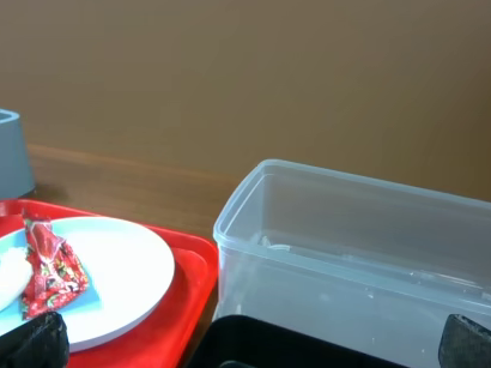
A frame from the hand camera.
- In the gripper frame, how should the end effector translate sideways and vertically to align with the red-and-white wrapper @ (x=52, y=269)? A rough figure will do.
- To center the red-and-white wrapper @ (x=52, y=269) on the tool axis, the gripper moves 18 centimeters left and 14 centimeters down.
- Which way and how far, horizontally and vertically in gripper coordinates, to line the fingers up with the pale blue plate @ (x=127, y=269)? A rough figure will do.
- To center the pale blue plate @ (x=127, y=269) on the tool axis, the gripper moves 13 centimeters left and 16 centimeters down.
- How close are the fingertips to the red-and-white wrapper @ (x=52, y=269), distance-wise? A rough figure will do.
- About 32 centimeters.
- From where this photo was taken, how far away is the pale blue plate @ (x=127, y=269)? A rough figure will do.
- 38 centimeters, roughly.
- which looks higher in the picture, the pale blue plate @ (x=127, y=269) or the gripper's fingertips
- The pale blue plate @ (x=127, y=269) is higher in the picture.
